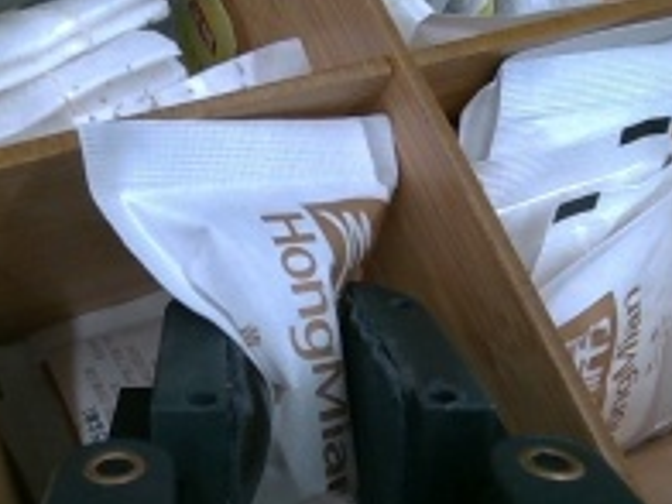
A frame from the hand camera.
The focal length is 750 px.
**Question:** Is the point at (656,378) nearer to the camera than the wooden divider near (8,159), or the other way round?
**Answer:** the wooden divider near (8,159)

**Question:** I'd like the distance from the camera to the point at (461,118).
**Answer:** 12.3 centimeters

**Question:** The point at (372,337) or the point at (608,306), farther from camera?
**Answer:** the point at (608,306)

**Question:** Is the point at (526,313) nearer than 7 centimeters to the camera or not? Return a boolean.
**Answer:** false

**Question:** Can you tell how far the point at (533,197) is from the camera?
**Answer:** 12.0 centimeters

